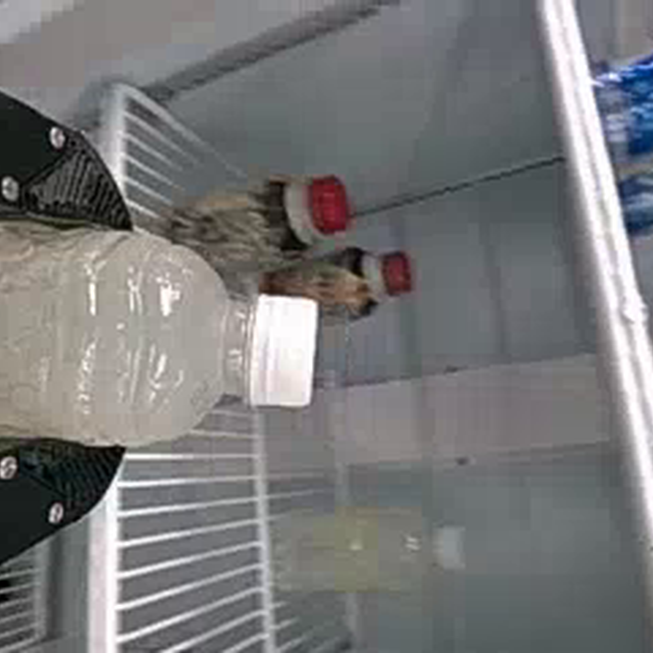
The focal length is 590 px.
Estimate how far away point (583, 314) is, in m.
0.574
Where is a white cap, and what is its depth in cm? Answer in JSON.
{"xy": [281, 349], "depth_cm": 15.9}
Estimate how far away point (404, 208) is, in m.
0.674
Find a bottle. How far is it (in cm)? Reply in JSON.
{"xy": [23, 330], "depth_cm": 14.2}
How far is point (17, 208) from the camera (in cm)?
13.5
